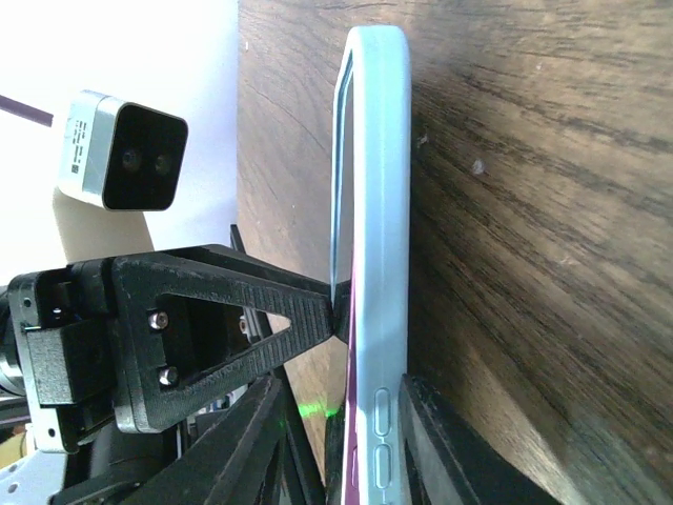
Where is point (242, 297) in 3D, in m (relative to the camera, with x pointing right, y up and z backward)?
(-0.033, -0.016, -0.146)

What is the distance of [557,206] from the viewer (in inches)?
3.12

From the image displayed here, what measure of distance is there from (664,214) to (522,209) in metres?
0.03

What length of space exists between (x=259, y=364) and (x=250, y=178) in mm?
282

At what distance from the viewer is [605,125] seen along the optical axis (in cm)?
6.9

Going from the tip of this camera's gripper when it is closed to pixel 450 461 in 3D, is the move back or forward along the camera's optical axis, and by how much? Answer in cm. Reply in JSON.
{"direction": "back", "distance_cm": 3.7}

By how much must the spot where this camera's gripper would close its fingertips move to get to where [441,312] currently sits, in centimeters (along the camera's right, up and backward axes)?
(2.9, 1.7, -2.3)

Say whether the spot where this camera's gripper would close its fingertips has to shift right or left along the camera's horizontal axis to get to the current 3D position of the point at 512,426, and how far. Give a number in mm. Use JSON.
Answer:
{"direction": "right", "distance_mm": 40}

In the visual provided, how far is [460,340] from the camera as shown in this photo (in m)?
0.11

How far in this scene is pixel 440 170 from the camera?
114 mm

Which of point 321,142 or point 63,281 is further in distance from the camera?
point 321,142

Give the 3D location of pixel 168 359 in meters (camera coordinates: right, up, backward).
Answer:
(-0.061, -0.039, -0.151)

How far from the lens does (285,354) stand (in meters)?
0.15

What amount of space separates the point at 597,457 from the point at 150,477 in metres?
0.31

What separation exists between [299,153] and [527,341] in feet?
0.59

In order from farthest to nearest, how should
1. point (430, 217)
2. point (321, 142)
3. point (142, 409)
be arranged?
point (321, 142)
point (142, 409)
point (430, 217)

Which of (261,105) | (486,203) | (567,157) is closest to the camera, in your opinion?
(567,157)

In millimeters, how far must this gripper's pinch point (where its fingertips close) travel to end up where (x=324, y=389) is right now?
142

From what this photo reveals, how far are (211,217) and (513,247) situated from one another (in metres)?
0.52

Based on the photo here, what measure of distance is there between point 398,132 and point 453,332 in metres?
0.06

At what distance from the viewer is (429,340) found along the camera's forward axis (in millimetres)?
125

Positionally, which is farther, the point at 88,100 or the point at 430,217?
the point at 88,100

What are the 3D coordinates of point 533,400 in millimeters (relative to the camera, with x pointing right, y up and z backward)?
(43, -32, -89)

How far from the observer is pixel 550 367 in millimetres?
84

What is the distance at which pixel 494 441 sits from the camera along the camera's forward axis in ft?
0.33

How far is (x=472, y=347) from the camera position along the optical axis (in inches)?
4.20

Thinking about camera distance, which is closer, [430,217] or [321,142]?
[430,217]
